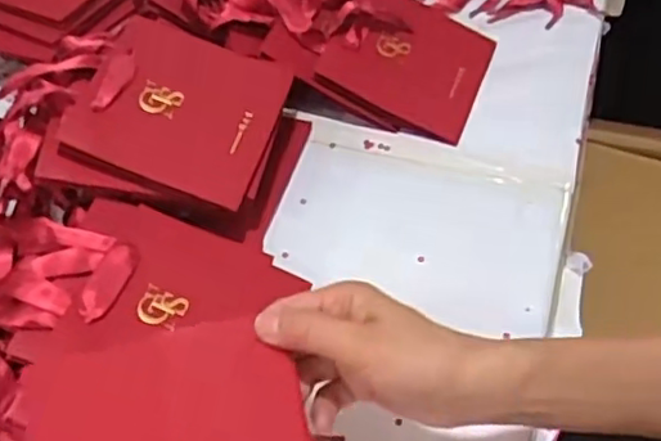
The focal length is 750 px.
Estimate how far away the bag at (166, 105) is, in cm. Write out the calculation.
Opposite edges: (66, 109), (252, 182)
Actual span ≈ 15.8 cm
Apparent span = sqrt((252 - 66)^2 + (182 - 109)^2) = 200 px
Depth = focal length * actual span / apparent span = 750 * 15.8 / 200 = 59.2 cm
